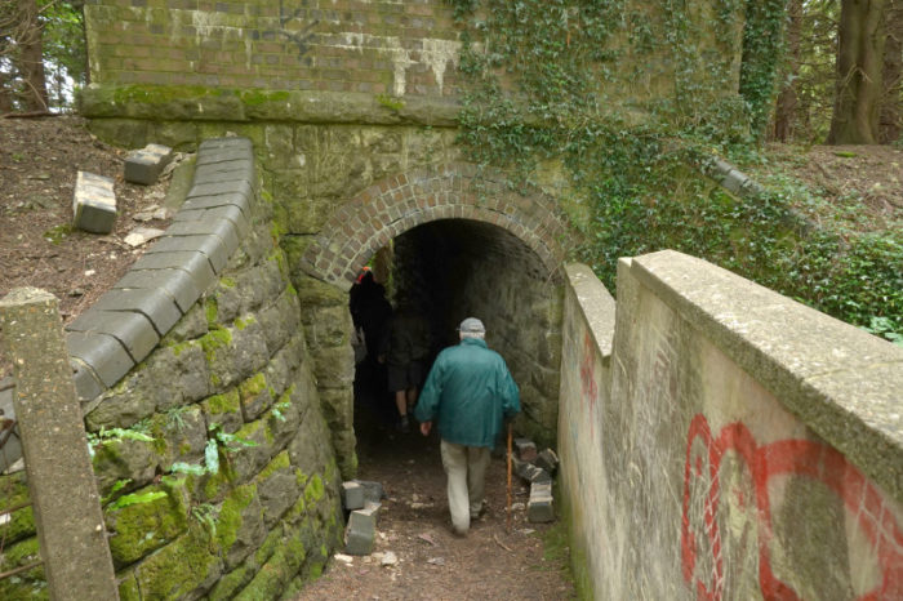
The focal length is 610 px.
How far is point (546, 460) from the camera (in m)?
6.414
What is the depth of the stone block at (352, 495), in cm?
537.5
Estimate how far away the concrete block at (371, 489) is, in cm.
573.8
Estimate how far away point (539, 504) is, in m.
5.789
